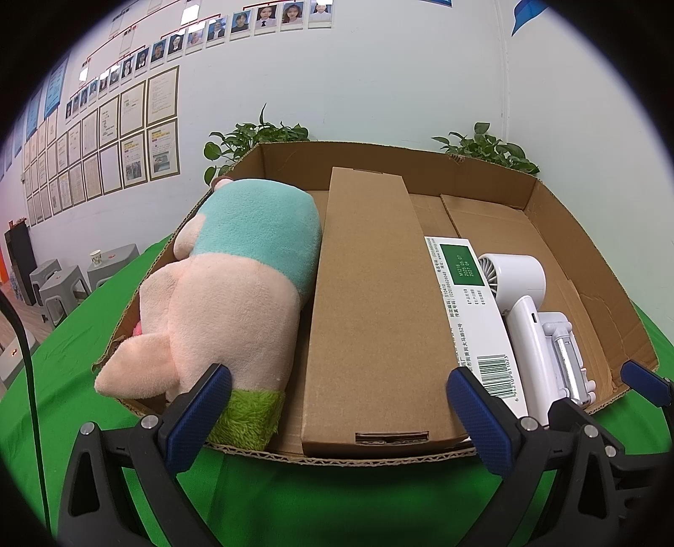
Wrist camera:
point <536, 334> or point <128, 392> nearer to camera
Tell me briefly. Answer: It's point <128, 392>.
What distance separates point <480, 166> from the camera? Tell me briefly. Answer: The depth is 301 mm.
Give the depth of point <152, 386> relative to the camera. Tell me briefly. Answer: That's 82 mm.
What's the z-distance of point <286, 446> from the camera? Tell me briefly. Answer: Looks like 127 mm.
